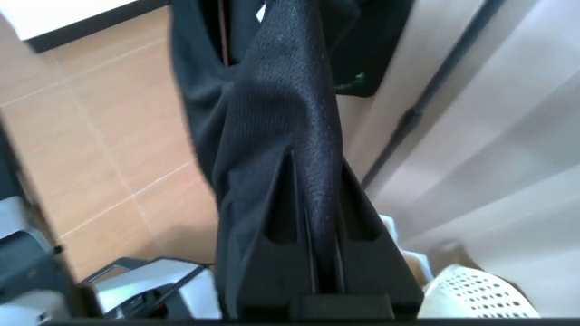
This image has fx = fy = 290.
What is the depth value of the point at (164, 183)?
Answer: 4.2 feet.
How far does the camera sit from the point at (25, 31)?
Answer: 4.8 feet.
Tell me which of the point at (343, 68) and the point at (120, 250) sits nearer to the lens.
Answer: The point at (343, 68).
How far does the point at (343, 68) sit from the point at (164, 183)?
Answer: 3.1 feet.
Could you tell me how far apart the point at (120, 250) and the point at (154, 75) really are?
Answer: 3.0 feet.
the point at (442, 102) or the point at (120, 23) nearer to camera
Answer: The point at (442, 102).
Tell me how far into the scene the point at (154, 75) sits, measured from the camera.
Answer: 5.1 feet.
